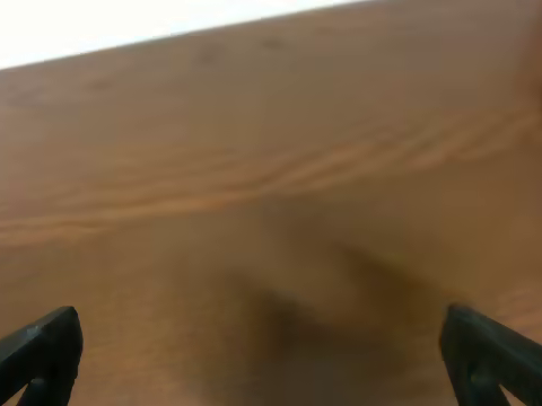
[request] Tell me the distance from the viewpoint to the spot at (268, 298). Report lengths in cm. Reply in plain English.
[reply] 24.5 cm or so.
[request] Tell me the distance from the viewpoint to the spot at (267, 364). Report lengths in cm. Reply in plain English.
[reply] 21.7 cm or so.
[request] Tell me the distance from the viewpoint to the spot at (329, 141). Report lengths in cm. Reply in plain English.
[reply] 34.4 cm or so.
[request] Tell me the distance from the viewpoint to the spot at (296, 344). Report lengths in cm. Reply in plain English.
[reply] 22.4 cm or so.
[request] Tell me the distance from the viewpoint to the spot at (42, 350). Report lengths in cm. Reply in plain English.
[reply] 7.8 cm or so.
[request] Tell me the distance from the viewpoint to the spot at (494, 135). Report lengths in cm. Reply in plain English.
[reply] 33.0 cm or so.
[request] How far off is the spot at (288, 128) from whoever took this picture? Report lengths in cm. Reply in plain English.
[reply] Approximately 36.2 cm.
